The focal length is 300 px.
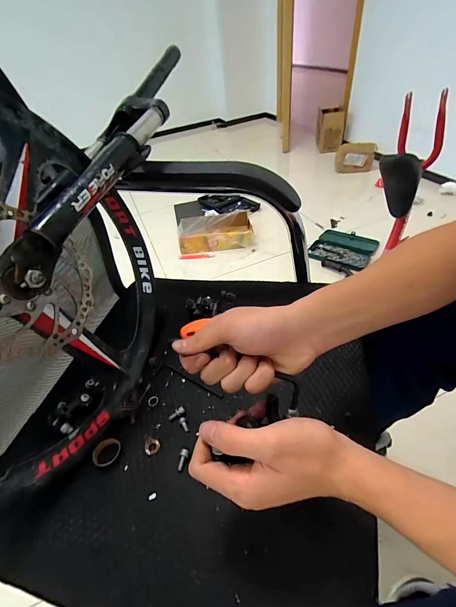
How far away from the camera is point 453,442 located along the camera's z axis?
75.3cm

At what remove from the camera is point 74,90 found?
85.5 cm

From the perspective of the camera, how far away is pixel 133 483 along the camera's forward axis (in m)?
0.331

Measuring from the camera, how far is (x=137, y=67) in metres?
0.729

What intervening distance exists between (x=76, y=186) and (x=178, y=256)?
43.96 inches

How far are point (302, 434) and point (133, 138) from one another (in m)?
0.390

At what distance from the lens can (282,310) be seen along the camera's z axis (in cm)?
26.6

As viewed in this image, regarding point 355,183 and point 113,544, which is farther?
point 355,183

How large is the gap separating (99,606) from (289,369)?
0.896 ft

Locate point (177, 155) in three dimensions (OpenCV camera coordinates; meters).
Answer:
(-0.440, -1.283, 2.600)

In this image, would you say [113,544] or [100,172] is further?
[100,172]

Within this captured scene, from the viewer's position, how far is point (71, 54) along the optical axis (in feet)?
2.165

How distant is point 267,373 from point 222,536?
170 mm

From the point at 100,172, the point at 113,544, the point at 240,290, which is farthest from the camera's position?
the point at 240,290

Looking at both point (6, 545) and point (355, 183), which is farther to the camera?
point (355, 183)

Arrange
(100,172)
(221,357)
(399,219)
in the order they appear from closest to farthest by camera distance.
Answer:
(221,357)
(100,172)
(399,219)

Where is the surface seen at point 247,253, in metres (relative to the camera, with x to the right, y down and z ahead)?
(0.090, -0.233, 1.389)

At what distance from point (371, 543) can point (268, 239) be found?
54.20 inches

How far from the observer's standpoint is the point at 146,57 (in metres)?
0.731

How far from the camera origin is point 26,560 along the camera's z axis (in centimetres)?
29.5

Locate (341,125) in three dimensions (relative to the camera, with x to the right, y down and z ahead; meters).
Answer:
(0.776, -1.223, 2.056)

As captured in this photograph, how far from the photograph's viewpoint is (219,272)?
1.363 meters

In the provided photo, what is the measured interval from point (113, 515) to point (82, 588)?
57mm
